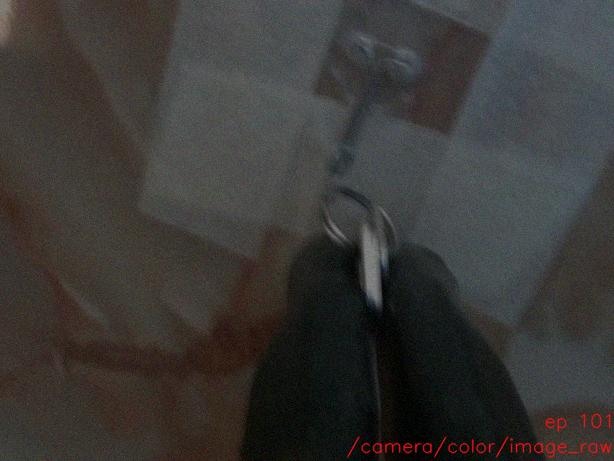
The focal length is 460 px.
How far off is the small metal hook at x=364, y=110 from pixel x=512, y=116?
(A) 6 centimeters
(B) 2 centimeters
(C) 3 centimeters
C
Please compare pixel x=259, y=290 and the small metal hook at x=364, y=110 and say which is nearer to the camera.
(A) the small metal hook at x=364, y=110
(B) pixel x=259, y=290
A
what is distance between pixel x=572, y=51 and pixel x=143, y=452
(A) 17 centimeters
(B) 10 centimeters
A
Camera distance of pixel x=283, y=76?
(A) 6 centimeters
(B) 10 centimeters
B
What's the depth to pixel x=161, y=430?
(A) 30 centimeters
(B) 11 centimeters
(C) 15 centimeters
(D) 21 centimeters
C
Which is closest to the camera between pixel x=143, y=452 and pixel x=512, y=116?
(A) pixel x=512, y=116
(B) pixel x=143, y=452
A
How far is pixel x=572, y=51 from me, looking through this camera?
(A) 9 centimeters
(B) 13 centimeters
A
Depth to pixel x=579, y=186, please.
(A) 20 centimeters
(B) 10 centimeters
B
